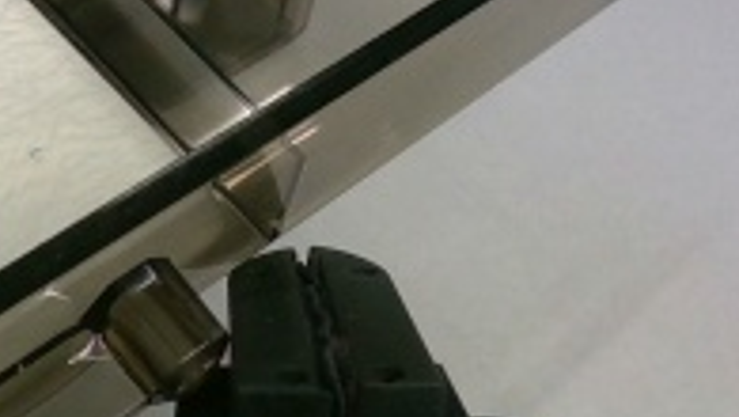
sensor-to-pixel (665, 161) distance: 223 mm.
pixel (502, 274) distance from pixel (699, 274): 49 mm.
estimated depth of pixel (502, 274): 192 mm.
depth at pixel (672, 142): 228 mm.
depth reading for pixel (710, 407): 188 mm.
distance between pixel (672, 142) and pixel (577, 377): 76 mm.
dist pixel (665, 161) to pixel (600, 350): 60 mm.
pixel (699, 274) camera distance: 207 mm.
